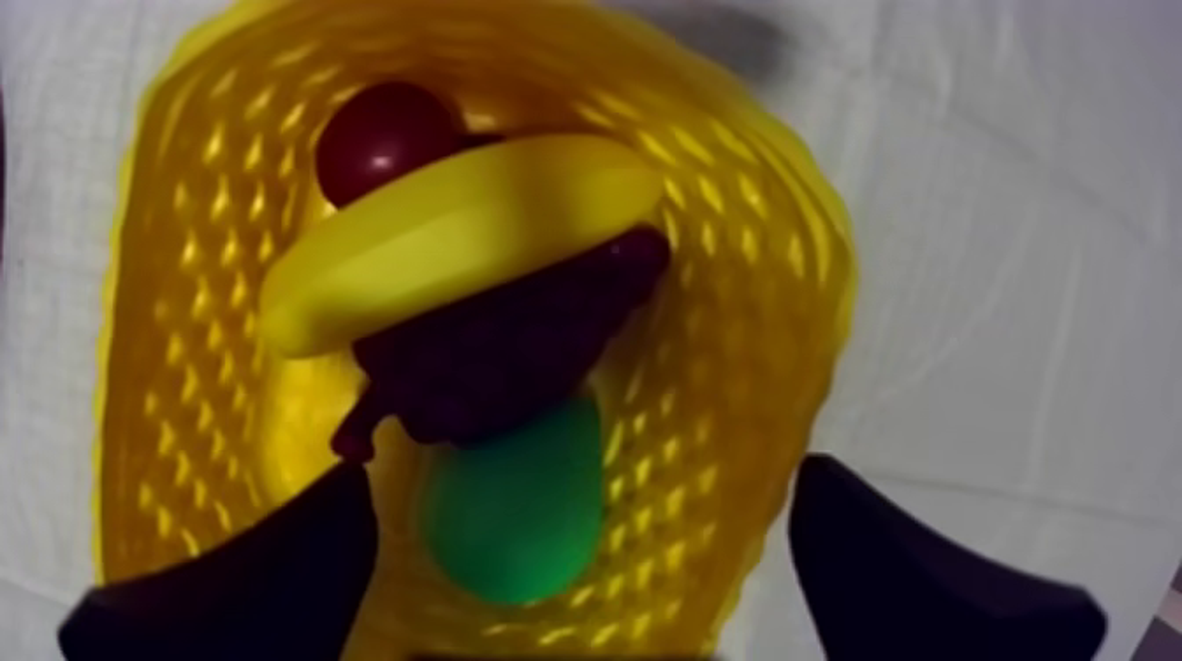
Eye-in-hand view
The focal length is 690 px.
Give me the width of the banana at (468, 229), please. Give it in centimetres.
3.7 centimetres
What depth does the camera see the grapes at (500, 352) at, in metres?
Roughly 0.200 metres from the viewpoint.
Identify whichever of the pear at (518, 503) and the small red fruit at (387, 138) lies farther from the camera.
The pear, it's more distant.
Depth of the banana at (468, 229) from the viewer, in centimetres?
17.7 centimetres, roughly.
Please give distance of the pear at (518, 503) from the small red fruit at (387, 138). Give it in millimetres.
Just about 121 millimetres.
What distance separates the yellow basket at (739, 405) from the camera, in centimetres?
It's about 20.2 centimetres away.
